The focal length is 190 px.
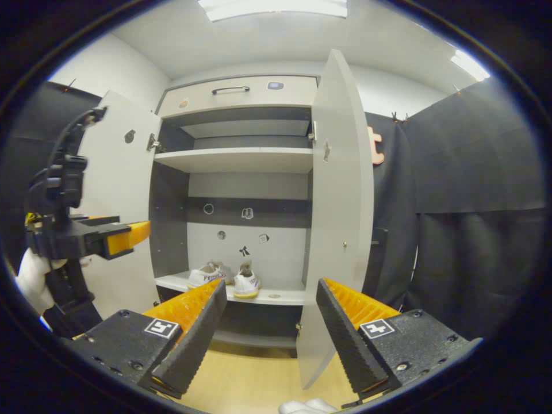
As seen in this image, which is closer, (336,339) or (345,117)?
(336,339)

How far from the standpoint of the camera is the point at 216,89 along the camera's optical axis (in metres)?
0.436

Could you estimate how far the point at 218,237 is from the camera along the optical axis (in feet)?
2.398

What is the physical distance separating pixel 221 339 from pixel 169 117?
32.93 inches

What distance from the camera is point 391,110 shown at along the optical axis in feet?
3.231

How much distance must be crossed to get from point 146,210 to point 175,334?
51.6cm

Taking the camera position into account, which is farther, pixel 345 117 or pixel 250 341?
pixel 250 341

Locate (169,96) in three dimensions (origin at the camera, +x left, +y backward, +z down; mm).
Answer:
(364, -446, -442)

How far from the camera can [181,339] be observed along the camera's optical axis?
5.7 centimetres

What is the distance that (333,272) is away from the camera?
25.1 cm

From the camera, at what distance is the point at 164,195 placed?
548 mm

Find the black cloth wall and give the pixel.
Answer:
[475,218]

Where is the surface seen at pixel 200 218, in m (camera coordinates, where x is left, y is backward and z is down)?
(0.321, -0.734, 0.056)

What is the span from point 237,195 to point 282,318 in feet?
1.943

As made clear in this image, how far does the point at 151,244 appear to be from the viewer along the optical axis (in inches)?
18.41

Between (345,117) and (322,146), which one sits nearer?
(345,117)

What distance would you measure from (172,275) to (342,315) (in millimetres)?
678

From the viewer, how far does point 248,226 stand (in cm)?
72.9

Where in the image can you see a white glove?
[34, 285]
